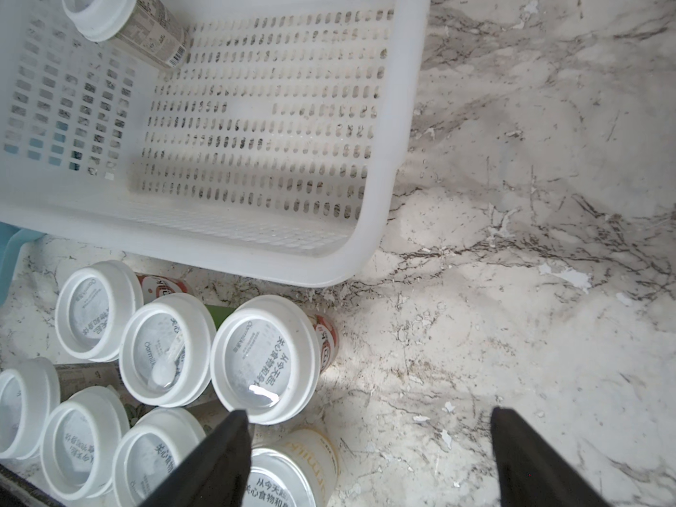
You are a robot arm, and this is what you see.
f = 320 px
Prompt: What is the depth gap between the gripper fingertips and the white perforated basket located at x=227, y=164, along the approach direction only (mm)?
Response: The axial distance from the jaws to the white perforated basket located at x=227, y=164 is 242 mm.

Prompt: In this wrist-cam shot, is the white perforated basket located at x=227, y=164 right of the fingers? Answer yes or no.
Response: No

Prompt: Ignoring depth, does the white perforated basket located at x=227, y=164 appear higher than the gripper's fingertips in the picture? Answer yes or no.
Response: Yes.

